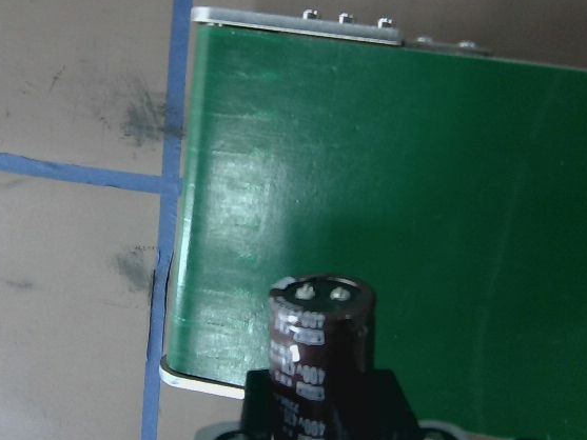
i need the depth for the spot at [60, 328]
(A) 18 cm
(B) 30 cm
(B)
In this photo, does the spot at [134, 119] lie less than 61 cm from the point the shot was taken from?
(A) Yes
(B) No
(A)
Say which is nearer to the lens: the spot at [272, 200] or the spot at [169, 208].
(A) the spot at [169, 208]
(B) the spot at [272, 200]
(B)
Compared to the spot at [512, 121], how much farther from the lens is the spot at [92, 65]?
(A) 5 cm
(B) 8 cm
(B)
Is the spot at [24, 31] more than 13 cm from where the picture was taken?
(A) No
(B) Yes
(B)
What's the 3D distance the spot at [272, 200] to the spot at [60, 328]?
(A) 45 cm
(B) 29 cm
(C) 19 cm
(C)
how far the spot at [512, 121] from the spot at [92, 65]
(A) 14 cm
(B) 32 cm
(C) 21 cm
(C)
